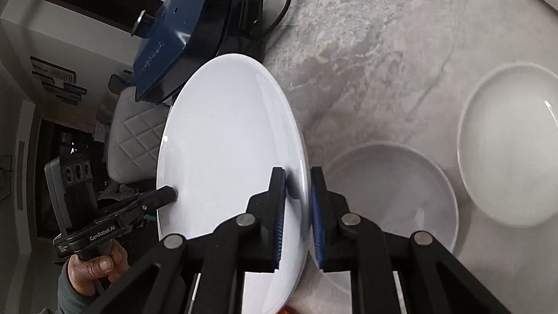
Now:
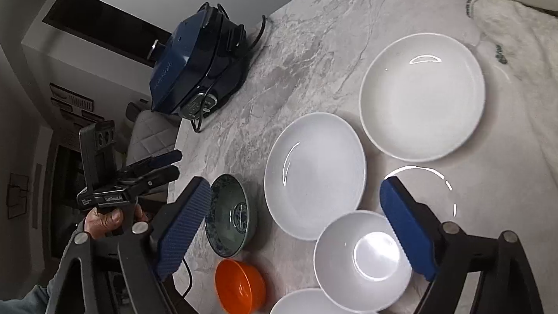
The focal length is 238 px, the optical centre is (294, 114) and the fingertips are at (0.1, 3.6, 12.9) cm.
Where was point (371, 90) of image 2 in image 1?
[473, 129]
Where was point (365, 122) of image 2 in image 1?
[465, 171]
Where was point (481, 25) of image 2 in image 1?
out of view
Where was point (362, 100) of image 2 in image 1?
[462, 140]
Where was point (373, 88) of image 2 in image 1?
[476, 127]
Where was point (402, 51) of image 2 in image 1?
[511, 83]
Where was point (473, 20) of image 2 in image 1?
out of view
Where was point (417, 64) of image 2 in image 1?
[530, 107]
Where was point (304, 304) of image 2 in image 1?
out of view
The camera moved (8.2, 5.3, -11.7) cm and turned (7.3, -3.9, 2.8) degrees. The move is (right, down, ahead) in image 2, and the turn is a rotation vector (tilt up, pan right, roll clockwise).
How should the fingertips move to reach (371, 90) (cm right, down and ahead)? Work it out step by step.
Match in image 1: (473, 129)
Lens distortion: too large to triangulate
Depth by eye: about 28.5 cm
Right of the camera: about 9.6 cm
Down from the camera: about -2.9 cm
From the fingertips = (right, down, depth) - fingertips = (9.6, -2.9, 28.5) - (0.1, 3.6, 12.9) = (9.5, -6.5, 15.6) cm
Between the fingers? no
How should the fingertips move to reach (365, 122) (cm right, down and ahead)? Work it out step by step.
Match in image 1: (465, 171)
Lens distortion: too large to triangulate
Depth by eye: about 26.8 cm
Right of the camera: about 8.4 cm
Down from the camera: about 0.9 cm
From the fingertips = (right, down, depth) - fingertips = (8.4, 0.9, 26.8) - (0.1, 3.6, 12.9) = (8.3, -2.7, 13.9) cm
Between the fingers? no
